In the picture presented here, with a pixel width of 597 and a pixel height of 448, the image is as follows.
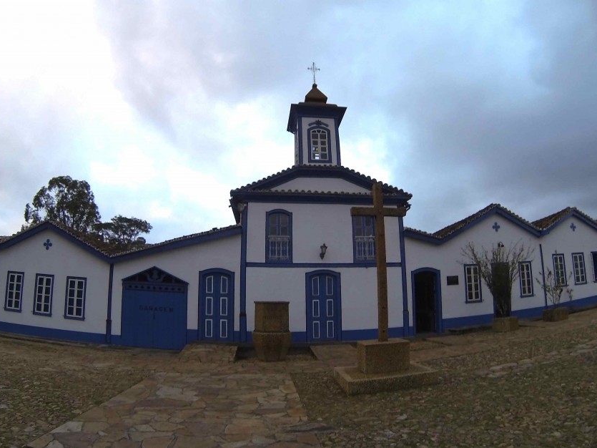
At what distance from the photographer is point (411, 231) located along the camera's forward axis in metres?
13.9

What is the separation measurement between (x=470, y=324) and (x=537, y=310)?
357cm

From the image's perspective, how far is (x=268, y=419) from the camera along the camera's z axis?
572cm

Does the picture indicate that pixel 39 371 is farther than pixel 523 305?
No

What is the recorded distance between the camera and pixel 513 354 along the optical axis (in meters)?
8.60

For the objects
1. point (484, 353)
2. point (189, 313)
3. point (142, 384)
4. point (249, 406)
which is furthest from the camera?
point (189, 313)

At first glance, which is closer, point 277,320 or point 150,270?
point 277,320

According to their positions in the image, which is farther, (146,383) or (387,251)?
(387,251)

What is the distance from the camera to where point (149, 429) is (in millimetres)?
5361

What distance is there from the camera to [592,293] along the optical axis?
1758 centimetres

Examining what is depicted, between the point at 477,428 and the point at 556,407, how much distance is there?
43.0 inches

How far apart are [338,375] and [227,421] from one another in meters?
2.31

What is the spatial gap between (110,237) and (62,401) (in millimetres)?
33612

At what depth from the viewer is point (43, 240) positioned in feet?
44.8

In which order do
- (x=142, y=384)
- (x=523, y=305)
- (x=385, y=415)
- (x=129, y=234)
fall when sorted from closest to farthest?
(x=385, y=415)
(x=142, y=384)
(x=523, y=305)
(x=129, y=234)

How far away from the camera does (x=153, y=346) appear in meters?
12.4

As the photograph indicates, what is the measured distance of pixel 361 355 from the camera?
23.5ft

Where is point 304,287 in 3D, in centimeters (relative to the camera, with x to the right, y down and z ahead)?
(21, 207, 1291)

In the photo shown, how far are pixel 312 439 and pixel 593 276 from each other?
731 inches

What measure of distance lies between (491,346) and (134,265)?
10718 millimetres

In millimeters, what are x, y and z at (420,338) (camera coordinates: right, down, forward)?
(4008, 3742, 12950)

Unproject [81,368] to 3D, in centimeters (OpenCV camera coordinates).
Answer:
(-489, 326, 889)

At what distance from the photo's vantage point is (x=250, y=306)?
12.6m
